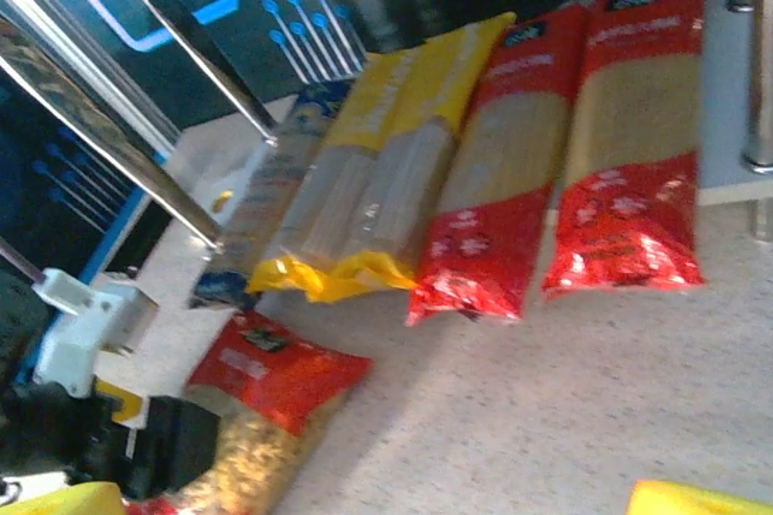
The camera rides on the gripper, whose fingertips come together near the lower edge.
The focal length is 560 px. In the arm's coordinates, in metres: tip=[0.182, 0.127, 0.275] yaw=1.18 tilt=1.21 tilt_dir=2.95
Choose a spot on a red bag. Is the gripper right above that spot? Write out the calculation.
Red bag: at (626, 211)
Spot straight below the gripper: below the image
Error right in the image ≈ 0.074 m
Error up in the image ≈ 0.199 m
Image right, in the arm's axes = (cos(yaw), sin(yaw)) = (cos(1.18), sin(1.18)) = (0.381, 0.925)
Image up, in the arm's axes = (-sin(yaw), cos(yaw)) = (-0.925, 0.381)
Move = error right * image right + error up * image up = 0.074 * (0.381, 0.925) + 0.199 * (-0.925, 0.381) = (-0.156, 0.144) m
Target = tip + move = (0.182, 0.127) + (-0.156, 0.144) = (0.026, 0.271) m
Distance to move = sqrt((-0.156)^2 + 0.144^2) = 0.212 m
Lined up (within 0.02 m)? 0.212 >= 0.02, so no
